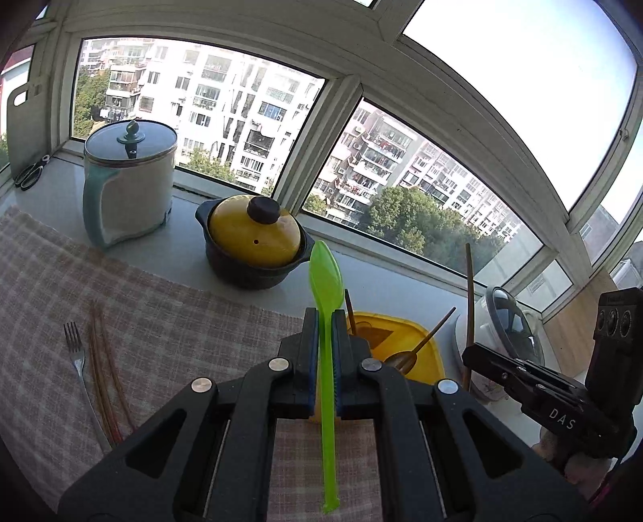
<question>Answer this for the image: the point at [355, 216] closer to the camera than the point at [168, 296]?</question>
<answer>No.</answer>
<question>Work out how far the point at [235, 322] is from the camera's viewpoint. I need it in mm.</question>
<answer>327 millimetres.</answer>
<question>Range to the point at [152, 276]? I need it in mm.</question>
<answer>304 millimetres.</answer>
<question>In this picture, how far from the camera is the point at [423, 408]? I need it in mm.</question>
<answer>62 millimetres.</answer>
